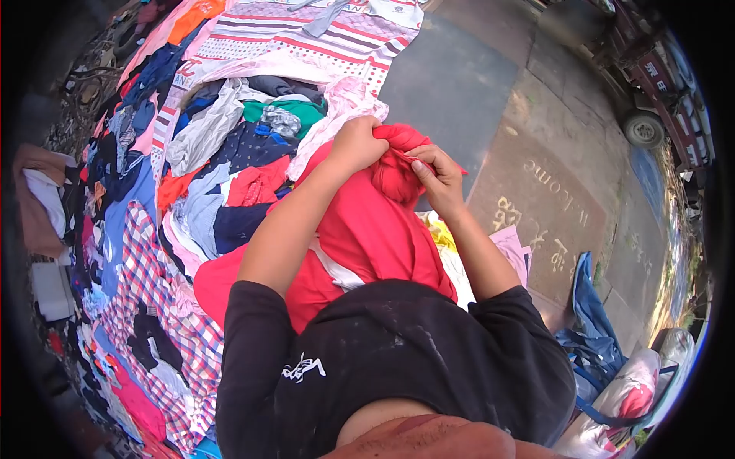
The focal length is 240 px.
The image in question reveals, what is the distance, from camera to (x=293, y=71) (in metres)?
0.794

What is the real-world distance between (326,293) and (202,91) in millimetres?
958

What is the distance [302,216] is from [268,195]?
395mm

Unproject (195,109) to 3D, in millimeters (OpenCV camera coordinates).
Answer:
(-762, -496, 783)

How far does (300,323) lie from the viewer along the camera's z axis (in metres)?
0.460

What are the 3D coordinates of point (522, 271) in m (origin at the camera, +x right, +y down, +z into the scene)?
(0.707, 0.239, 0.850)

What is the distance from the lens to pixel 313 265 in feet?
1.810

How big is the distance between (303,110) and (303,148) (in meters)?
0.183

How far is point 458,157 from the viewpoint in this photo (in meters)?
0.909

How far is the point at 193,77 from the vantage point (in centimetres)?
94.1

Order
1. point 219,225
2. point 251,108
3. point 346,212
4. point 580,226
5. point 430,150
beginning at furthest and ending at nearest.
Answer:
point 580,226 → point 251,108 → point 219,225 → point 346,212 → point 430,150

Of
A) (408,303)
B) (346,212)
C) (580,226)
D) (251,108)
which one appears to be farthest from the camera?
(580,226)

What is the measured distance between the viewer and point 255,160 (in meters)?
0.679

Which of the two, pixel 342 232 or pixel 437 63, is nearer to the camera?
pixel 342 232

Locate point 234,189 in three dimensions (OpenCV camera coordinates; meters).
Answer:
(-0.402, -0.088, 0.652)

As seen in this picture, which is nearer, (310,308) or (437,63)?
(310,308)

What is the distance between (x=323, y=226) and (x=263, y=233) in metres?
0.184

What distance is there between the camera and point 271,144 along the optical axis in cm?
67.5

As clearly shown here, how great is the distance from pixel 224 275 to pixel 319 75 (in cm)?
80.9

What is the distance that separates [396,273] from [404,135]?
26.5 cm

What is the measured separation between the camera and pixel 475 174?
92.5 cm

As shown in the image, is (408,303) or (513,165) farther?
(513,165)

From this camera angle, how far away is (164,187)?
0.742 meters
